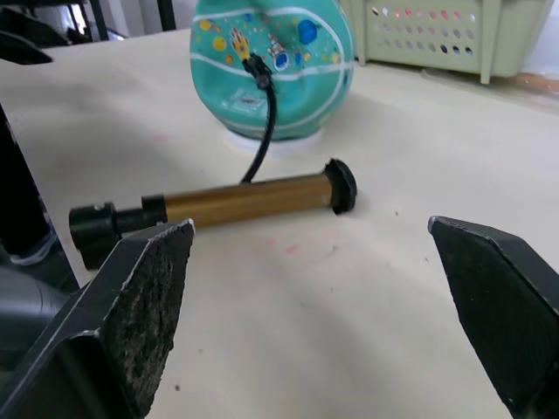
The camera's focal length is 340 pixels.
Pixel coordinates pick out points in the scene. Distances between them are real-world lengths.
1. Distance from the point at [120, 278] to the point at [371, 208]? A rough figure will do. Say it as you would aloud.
Twenty-four centimetres
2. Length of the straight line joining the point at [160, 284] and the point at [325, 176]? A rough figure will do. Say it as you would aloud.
Twenty-one centimetres
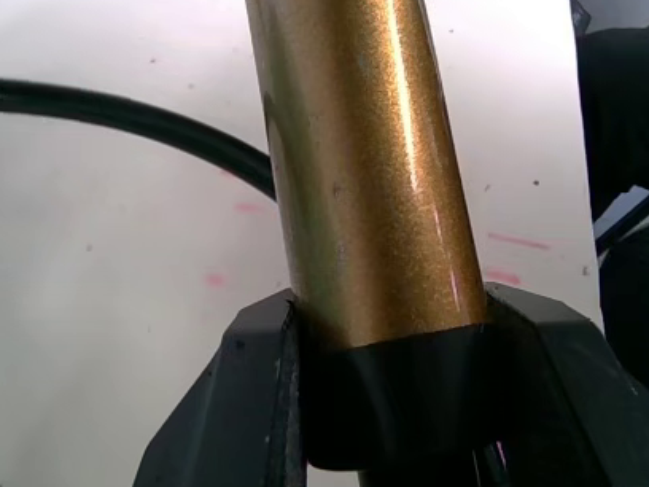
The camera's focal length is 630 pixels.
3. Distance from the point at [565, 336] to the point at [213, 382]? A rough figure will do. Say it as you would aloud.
Four centimetres
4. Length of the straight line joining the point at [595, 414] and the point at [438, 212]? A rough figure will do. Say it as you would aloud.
Three centimetres
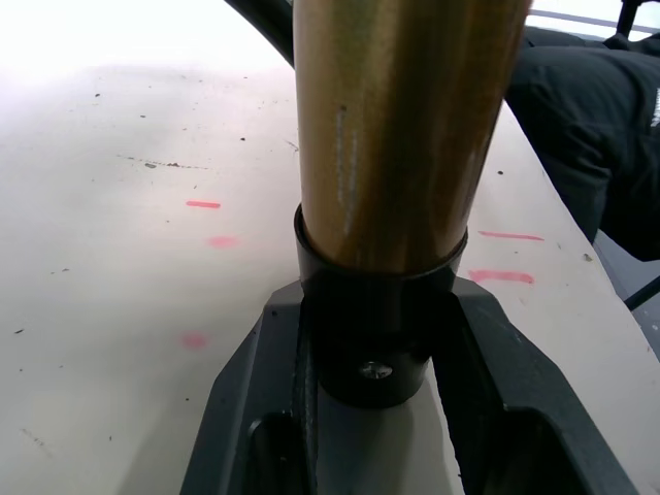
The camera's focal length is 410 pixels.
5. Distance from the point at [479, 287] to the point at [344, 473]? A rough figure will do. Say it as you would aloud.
Five centimetres
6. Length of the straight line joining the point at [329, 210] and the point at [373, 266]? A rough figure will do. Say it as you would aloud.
One centimetre
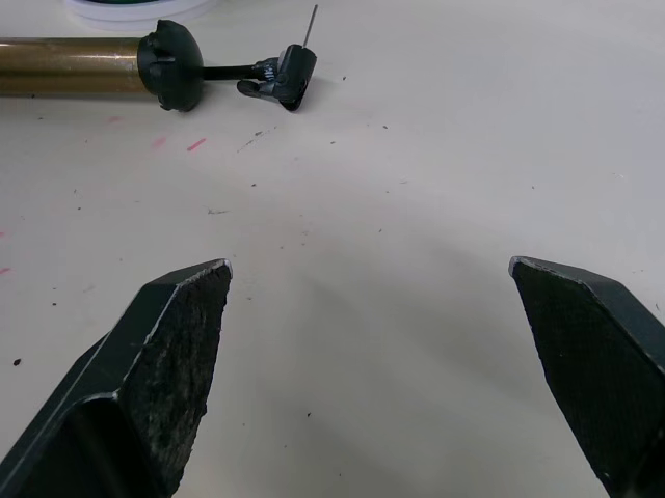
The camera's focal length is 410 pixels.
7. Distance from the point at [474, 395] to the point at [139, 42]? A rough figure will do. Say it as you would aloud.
Twenty-two centimetres
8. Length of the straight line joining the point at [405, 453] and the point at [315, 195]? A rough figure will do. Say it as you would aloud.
Eleven centimetres
